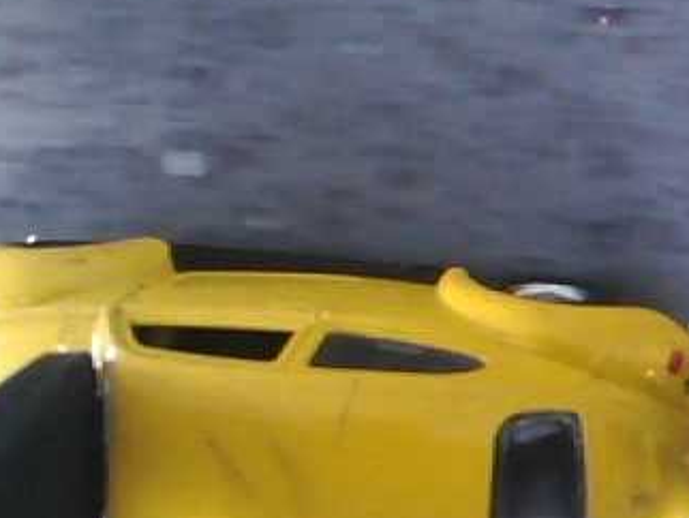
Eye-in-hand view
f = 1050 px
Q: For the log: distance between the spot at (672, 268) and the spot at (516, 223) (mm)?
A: 22 mm or so.
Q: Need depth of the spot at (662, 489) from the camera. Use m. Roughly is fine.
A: Around 0.11 m.
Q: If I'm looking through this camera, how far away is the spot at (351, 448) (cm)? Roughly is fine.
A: It's roughly 11 cm from the lens.
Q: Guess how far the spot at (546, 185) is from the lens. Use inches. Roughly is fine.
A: About 6 in.
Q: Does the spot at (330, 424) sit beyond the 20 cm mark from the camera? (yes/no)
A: No
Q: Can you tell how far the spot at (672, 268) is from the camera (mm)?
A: The spot at (672, 268) sits about 141 mm away.
